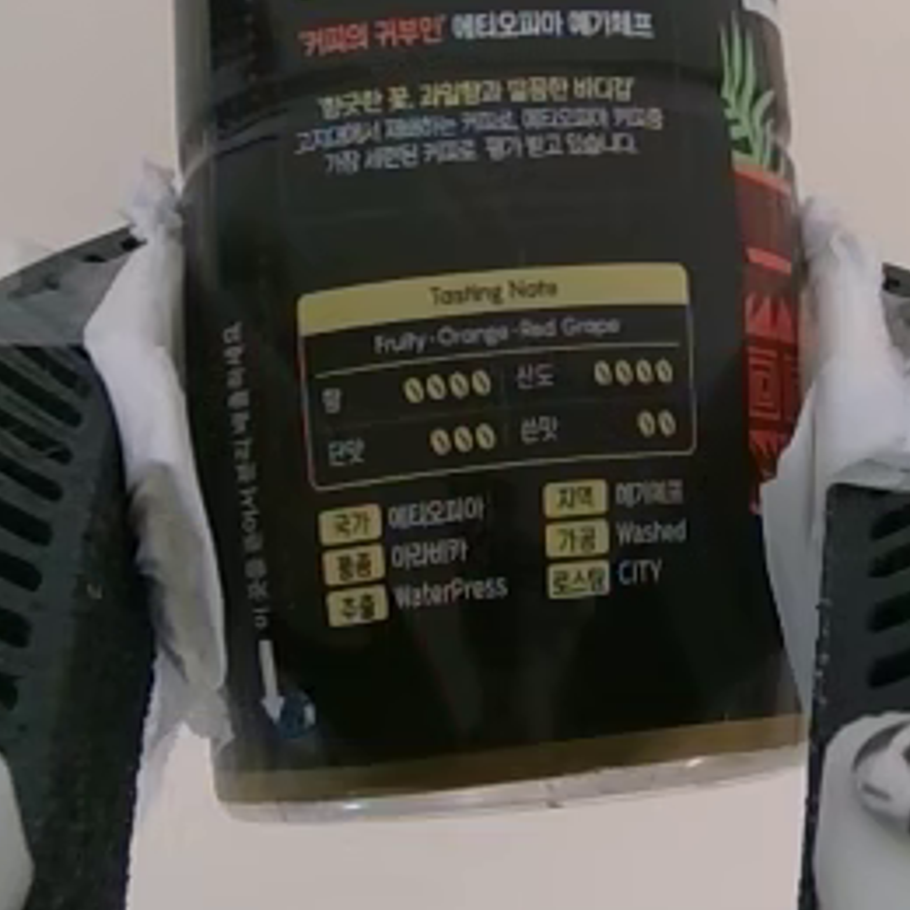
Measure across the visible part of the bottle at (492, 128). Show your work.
Real span: about 5.0 cm
Edges: (183, 137), (785, 120)
Span in pixels = sqrt((785 - 183)^2 + (137 - 120)^2) = 602 px
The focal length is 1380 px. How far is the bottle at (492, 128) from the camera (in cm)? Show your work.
Distance = focal length * real span / span in pixels = 1380 * 5.0 / 602 = 11.5 cm
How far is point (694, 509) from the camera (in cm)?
10.4
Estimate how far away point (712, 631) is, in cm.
10.3
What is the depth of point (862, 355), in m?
0.099
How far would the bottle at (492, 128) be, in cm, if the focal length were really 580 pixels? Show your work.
Distance = focal length * real span / span in pixels = 580 * 5.0 / 602 = 4.8 cm
